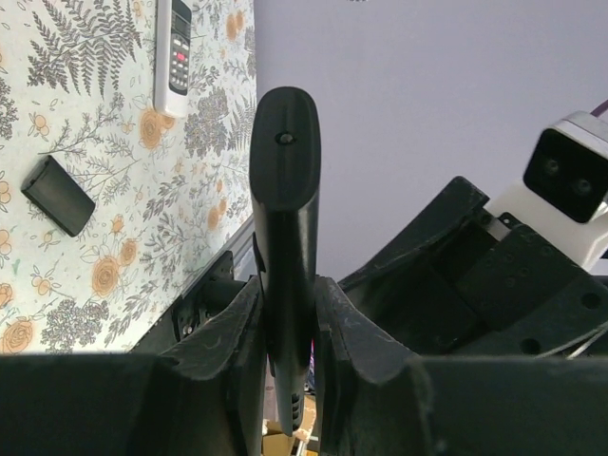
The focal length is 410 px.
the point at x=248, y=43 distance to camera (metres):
0.725
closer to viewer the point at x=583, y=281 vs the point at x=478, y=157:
point at x=583, y=281
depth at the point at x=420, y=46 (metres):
0.723
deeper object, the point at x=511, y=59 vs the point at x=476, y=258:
point at x=511, y=59
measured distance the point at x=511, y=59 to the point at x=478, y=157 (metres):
0.174
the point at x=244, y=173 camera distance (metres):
0.781
